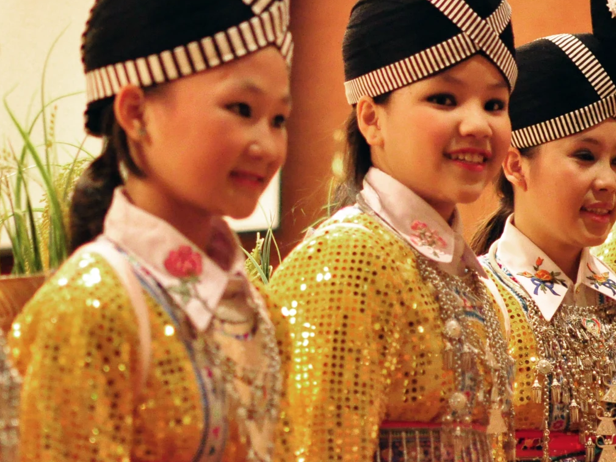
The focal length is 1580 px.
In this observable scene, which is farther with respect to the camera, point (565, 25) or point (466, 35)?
point (565, 25)

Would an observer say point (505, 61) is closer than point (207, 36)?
No

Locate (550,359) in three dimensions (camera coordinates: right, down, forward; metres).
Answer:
(0.43, 0.23, 2.84)

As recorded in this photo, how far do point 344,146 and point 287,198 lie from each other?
4195 millimetres

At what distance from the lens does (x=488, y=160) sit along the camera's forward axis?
2.57 metres

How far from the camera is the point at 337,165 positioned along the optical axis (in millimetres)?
2743

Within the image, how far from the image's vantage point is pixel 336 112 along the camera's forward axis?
6.95 metres

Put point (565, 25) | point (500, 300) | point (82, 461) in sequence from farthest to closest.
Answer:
1. point (565, 25)
2. point (500, 300)
3. point (82, 461)

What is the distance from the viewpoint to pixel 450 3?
8.42 ft

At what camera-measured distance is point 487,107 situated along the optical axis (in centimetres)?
260

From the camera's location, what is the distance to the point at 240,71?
2027mm

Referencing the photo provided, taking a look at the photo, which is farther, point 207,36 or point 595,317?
point 595,317

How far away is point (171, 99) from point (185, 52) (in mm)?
64

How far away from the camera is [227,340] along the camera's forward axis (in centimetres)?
199

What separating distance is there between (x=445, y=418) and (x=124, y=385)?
28.1 inches

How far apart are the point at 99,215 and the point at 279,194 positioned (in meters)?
4.73

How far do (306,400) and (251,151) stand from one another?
0.45 meters

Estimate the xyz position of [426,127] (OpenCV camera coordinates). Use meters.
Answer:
(0.19, -0.17, 2.54)

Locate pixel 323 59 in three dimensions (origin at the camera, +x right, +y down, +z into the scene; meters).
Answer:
(0.07, -0.78, 7.12)

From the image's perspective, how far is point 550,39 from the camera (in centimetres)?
317

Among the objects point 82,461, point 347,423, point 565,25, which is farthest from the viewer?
point 565,25

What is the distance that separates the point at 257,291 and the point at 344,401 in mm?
268

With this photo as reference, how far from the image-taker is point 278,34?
209 centimetres
